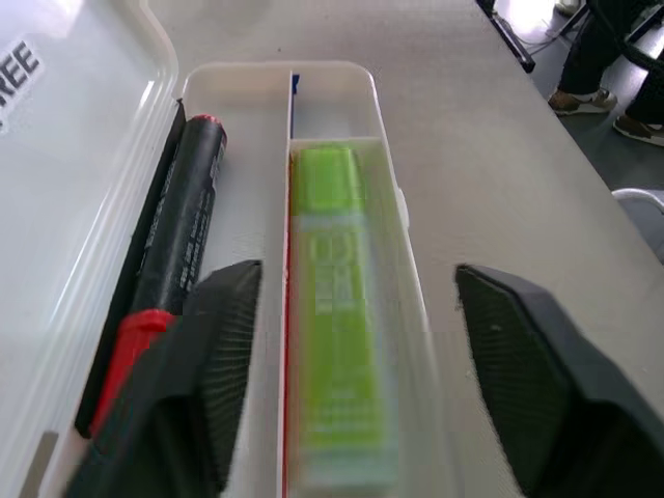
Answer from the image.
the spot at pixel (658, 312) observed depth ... 13.6 centimetres.
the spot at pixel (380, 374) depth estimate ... 11.6 centimetres.
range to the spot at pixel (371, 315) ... 12.9 centimetres.
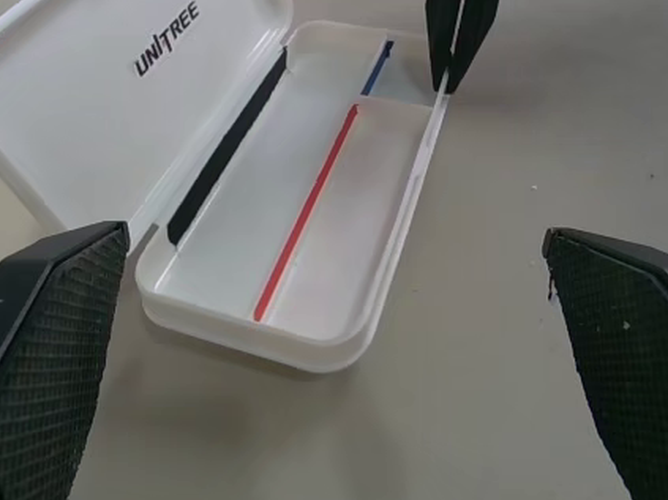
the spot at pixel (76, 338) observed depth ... 7.8 centimetres.
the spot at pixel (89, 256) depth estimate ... 8.3 centimetres.
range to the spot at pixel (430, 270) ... 23.7 centimetres.
